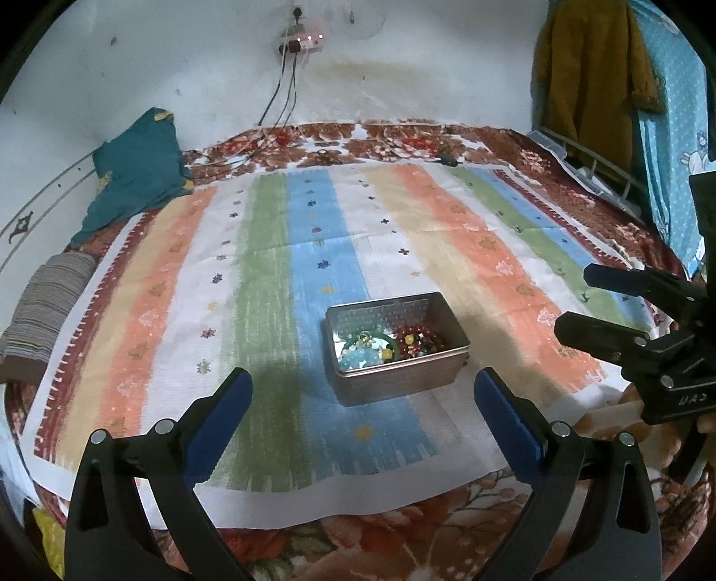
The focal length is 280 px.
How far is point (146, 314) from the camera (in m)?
0.360
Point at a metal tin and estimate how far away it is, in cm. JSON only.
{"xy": [411, 376], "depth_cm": 27.0}
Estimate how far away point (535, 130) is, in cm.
103.8
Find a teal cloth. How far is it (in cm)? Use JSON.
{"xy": [142, 168], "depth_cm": 64.8}
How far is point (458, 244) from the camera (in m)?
0.509
